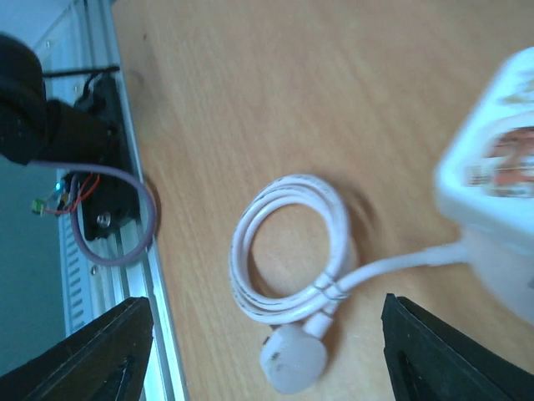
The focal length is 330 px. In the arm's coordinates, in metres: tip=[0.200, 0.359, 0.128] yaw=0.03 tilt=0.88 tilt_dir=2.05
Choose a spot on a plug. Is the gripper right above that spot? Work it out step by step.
Plug: pixel (294, 357)
Where the gripper would land: (362, 310)
Error right in the image ≈ -0.033 m
Error up in the image ≈ -0.024 m
Image right, in the arm's axes = (cos(yaw), sin(yaw)) = (cos(0.03), sin(0.03)) = (1.000, 0.030)
Image up, in the arm's axes = (-sin(yaw), cos(yaw)) = (-0.030, 1.000)
Move = error right × image right + error up × image up = -0.033 × (1.000, 0.030) + (-0.024) × (-0.030, 1.000) = (-0.032, -0.025) m
New position = tip + move = (0.200, 0.359) + (-0.032, -0.025) = (0.168, 0.334) m
Length of the move = √((-0.032)² + (-0.025)²) = 0.041 m
Lined up (within 0.02 m)? 0.041 ≥ 0.02, so no
